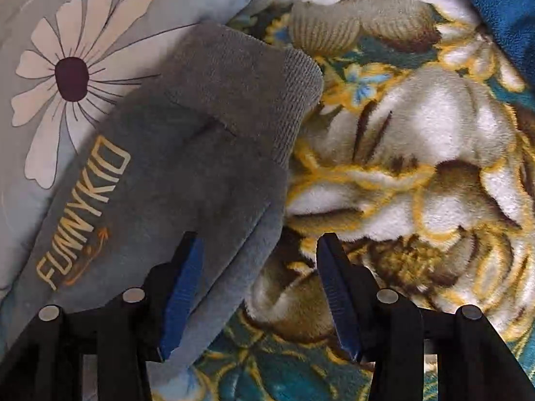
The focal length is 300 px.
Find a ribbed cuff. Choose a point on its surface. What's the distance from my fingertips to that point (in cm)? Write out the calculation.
Where the fingertips would meet: pixel (259, 243), depth ≈ 12.9 cm
Ribbed cuff: pixel (221, 55), depth ≈ 16.5 cm
Forward = object depth - fingertip depth = 16.5 - 12.9 = 3.6 cm
Right of the fingertips ≈ -2.2 cm
Down from the fingertips ≈ -9.8 cm
Straight-line distance = √(forward² + right² + down²) = √(3.6² + (-2.2)² + (-9.8)²) = 10.7 cm
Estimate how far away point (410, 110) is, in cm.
14.5
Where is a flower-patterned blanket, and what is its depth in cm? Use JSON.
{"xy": [449, 183], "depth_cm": 12.9}
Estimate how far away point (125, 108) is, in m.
0.178
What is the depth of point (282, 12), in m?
0.190
